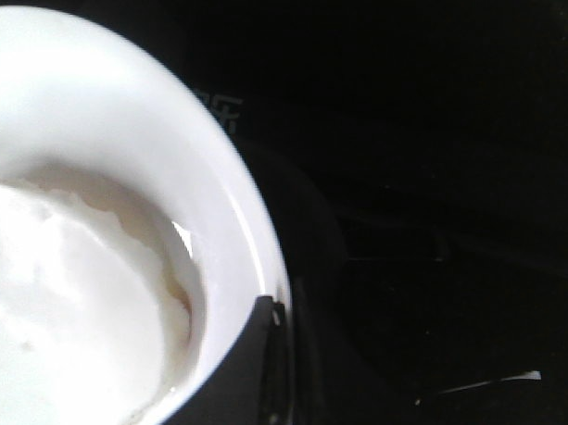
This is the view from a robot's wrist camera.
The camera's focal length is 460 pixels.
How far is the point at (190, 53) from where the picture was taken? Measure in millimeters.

193 mm

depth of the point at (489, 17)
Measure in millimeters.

166 mm

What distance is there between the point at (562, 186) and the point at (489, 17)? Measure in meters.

0.066 m

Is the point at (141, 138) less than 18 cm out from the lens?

Yes

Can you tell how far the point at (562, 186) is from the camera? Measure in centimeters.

15.7 cm

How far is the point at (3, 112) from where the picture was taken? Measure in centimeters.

13.3 cm

